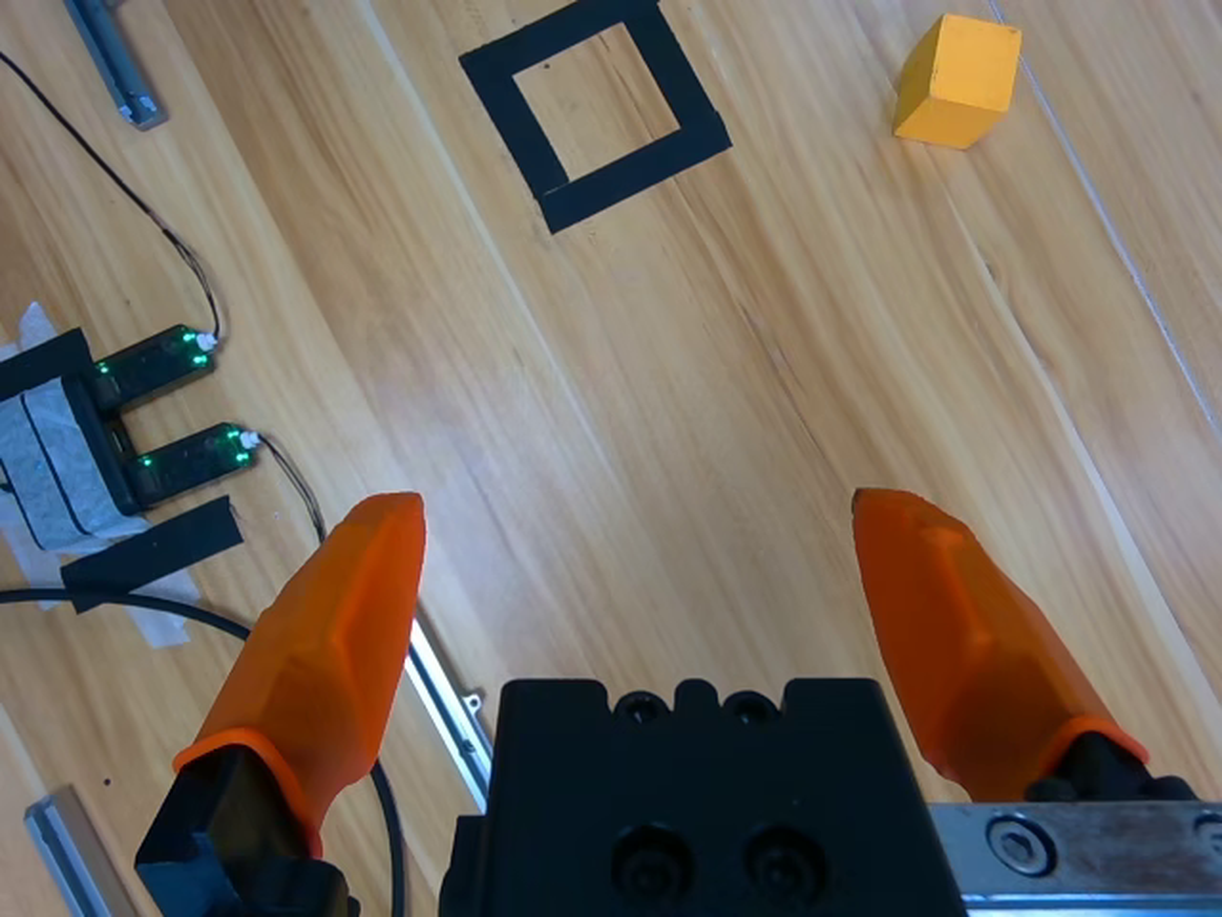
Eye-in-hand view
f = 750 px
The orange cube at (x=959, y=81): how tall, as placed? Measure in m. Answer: 0.040 m
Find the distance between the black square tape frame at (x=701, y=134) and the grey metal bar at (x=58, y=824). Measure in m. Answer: 0.458 m
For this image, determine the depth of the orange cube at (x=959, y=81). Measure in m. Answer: 0.339 m
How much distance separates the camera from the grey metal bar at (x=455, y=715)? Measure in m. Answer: 0.363 m
